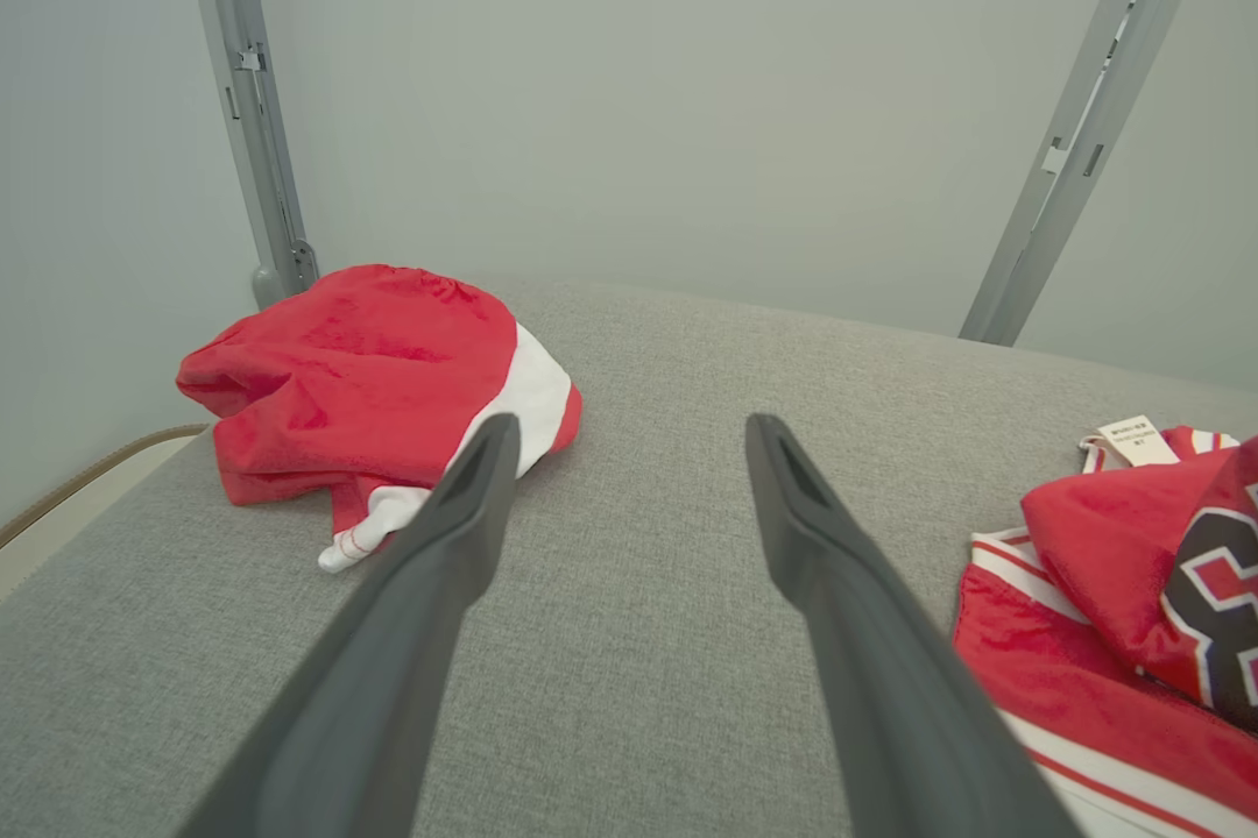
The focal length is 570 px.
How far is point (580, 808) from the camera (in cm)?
17.0
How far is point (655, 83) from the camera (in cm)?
66.1
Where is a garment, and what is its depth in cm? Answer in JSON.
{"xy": [351, 382], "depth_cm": 26.6}
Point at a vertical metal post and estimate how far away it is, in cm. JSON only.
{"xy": [283, 277], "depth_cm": 78.3}
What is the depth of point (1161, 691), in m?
0.19
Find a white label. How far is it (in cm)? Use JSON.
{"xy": [1132, 438], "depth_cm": 28.7}
